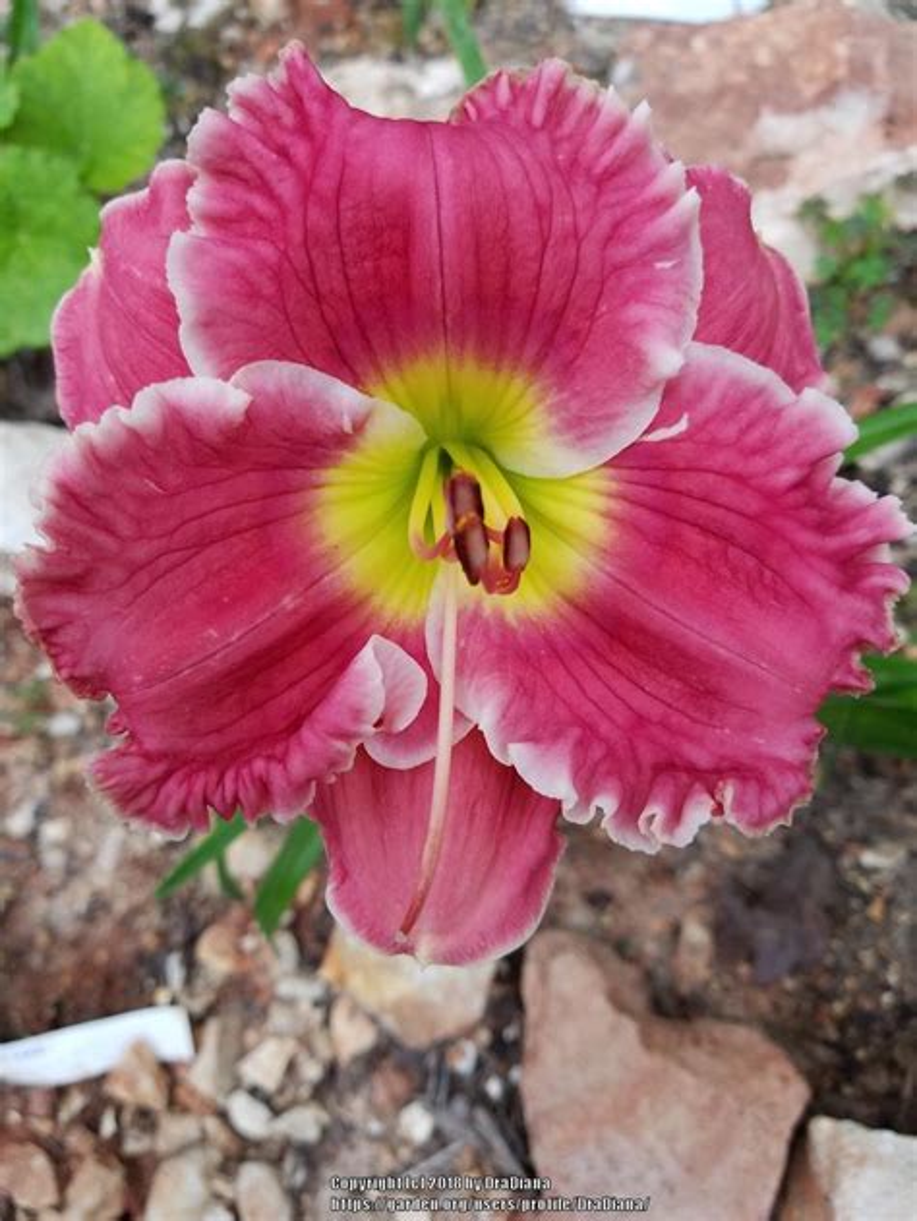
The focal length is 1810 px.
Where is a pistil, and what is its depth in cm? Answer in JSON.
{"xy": [442, 759], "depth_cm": 29.1}
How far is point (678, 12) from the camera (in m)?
0.522
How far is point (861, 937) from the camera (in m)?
0.413
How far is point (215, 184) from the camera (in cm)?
26.6
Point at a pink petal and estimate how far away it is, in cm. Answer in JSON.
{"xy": [447, 248], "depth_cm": 27.4}
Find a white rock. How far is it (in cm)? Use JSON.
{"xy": [409, 991], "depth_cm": 41.8}
